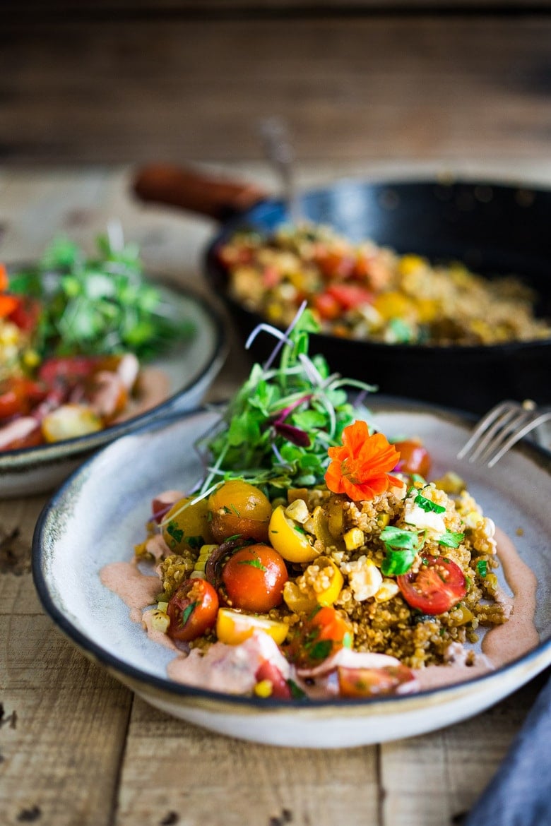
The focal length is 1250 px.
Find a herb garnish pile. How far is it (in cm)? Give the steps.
Location: (97, 302)
Endpoints: (10, 274), (191, 334)
Apparent span = sqrt((191 - 10)^2 + (334 - 274)^2) = 191 px
Real span: about 11.9 cm
Depth = focal length * real span / apparent span = 1250 * 11.9 / 191 = 77.9 cm
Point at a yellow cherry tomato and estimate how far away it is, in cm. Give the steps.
Location: (246, 627)
Endpoints: (216, 625), (287, 630)
Apparent span = sqrt((287 - 216)^2 + (630 - 625)^2) = 71 px
Real span: about 2.8 cm
Depth = focal length * real span / apparent span = 1250 * 2.8 / 71 = 49.3 cm
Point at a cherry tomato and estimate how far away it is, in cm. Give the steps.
Location: (372, 680)
Endpoints: (339, 684), (414, 675)
Apparent span = sqrt((414 - 339)^2 + (684 - 675)^2) = 76 px
Real span: about 2.9 cm
Depth = focal length * real span / apparent span = 1250 * 2.9 / 76 = 47.7 cm
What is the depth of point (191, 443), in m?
0.639
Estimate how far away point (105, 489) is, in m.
0.602
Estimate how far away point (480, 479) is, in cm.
60.7
